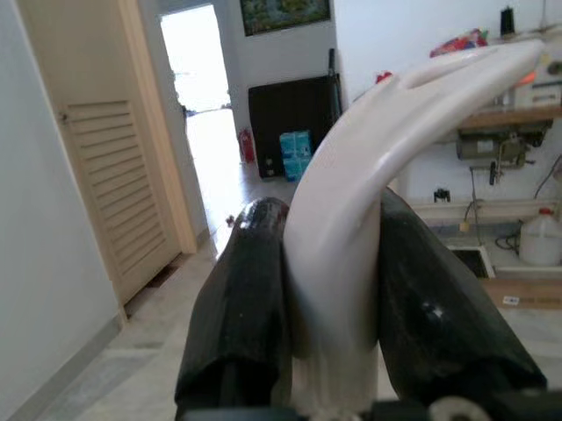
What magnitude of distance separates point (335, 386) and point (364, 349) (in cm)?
1.1

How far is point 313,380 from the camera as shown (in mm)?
77

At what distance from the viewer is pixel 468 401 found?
3.19 inches

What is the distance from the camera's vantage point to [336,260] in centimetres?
6.4

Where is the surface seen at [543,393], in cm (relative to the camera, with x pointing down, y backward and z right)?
(4.3, -8.1, 6.0)

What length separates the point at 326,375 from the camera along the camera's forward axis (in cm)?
7.6

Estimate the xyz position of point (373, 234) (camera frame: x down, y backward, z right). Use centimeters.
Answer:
(0.5, -6.6, 1.7)

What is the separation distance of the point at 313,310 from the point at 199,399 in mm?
43

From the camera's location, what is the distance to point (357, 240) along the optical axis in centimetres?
6.3

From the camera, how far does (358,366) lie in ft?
0.250

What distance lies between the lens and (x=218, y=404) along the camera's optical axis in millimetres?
88

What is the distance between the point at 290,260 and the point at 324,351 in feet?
0.067

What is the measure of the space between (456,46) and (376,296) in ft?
5.409

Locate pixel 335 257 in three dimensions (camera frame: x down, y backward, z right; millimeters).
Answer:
(9, -64, 10)

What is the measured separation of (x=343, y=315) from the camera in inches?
2.73

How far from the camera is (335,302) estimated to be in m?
0.068
